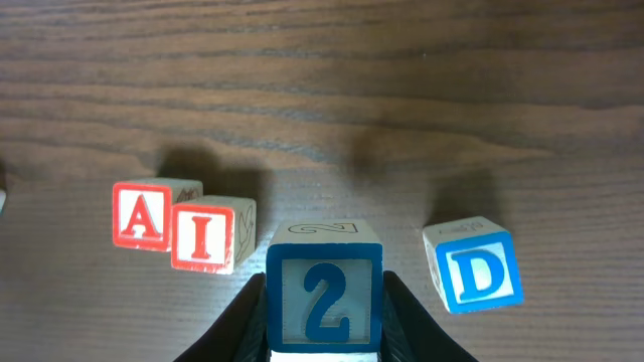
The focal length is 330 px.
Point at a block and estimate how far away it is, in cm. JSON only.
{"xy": [325, 251], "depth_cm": 7.9}
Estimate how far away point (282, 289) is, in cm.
7.9
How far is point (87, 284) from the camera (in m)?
0.189
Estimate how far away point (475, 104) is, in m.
0.153
